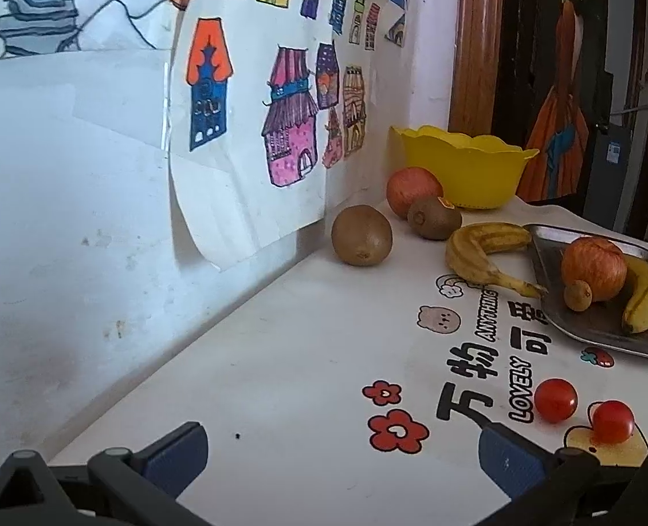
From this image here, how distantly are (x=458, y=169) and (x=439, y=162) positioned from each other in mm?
27

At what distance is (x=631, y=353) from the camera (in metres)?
0.251

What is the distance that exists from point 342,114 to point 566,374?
31.5 centimetres

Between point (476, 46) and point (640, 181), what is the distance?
6.882 ft

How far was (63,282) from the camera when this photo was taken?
0.167m

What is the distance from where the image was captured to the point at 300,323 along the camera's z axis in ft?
0.951

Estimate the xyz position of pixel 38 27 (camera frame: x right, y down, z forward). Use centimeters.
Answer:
(-11.4, -10.0, 12.2)

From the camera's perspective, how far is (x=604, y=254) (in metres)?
0.325

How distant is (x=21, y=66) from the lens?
0.122m

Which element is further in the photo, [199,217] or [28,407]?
[199,217]

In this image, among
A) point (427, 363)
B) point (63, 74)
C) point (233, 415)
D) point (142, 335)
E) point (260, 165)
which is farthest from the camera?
point (260, 165)

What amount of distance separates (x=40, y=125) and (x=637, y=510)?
219 millimetres

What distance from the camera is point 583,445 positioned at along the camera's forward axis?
0.604ft

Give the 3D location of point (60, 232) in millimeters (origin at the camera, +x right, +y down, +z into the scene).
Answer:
(-116, -17, 162)

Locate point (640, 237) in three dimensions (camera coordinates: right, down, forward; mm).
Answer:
(1877, -227, 2029)

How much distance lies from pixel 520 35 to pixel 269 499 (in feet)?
3.378

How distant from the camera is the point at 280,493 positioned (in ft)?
0.530

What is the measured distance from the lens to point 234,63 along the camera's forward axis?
0.815 feet

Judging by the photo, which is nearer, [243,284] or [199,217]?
[199,217]

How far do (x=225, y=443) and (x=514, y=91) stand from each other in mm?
971

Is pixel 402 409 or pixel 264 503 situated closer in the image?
pixel 264 503

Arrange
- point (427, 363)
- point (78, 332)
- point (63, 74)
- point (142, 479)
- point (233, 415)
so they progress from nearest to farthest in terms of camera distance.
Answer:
point (142, 479)
point (63, 74)
point (78, 332)
point (233, 415)
point (427, 363)

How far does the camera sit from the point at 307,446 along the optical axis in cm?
18.8
